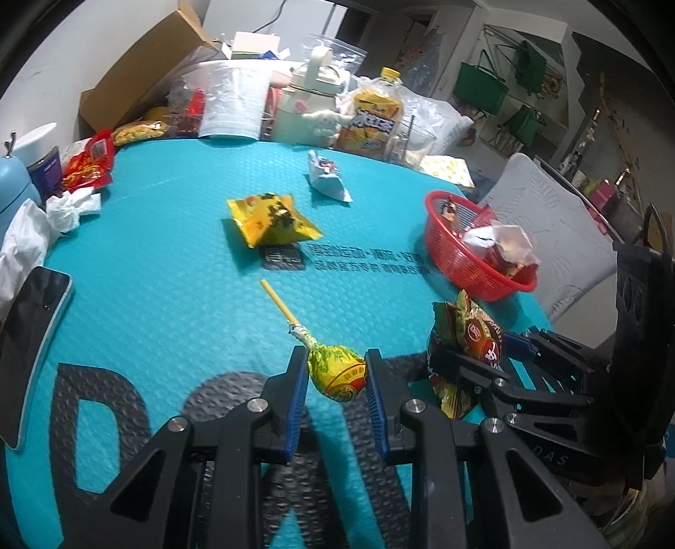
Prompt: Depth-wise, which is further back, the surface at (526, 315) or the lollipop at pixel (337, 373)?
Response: the surface at (526, 315)

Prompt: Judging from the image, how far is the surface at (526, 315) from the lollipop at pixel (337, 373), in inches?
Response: 13.2in

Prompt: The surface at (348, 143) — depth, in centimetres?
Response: 42.8cm

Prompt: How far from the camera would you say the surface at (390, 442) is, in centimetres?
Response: 6.5cm

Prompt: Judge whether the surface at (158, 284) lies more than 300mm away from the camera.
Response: no

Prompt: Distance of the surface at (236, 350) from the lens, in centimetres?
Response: 15.7cm

